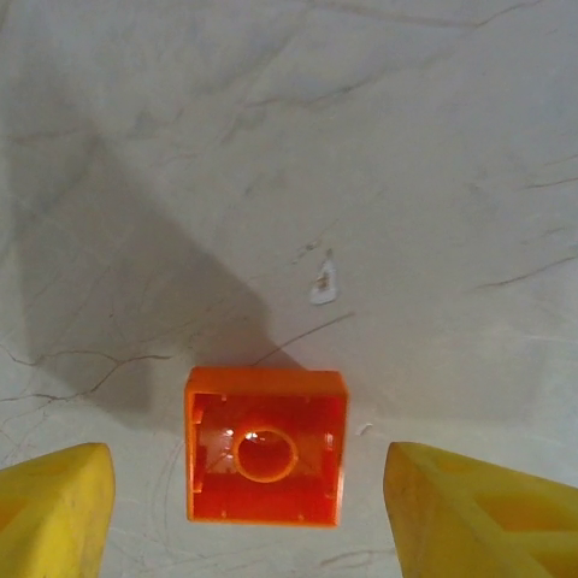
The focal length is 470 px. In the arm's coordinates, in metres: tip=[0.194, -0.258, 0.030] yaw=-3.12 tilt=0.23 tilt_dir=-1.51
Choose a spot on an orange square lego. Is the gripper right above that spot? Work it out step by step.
Orange square lego: pixel (265, 448)
Where the gripper would land: (247, 454)
Error right in the picture: about 0.004 m
Error up in the picture: about 0.000 m
Picture right, in the arm's axes = (cos(yaw), sin(yaw)) = (cos(-3.12), sin(-3.12)) = (-1.000, -0.022)
Picture up, in the arm's axes = (-sin(yaw), cos(yaw)) = (0.022, -1.000)
Move = error right * picture right + error up * picture up = 0.004 * (-1.000, -0.022) + 0.000 * (0.022, -1.000) = (-0.004, 0.000) m
Goal = tip + move = (0.194, -0.258) + (-0.004, 0.000) = (0.190, -0.258) m
Length of the move = sqrt((-0.004)^2 + 0.000^2) = 0.004 m
Lined up (within 0.02 m)? 0.004 < 0.02, so yes
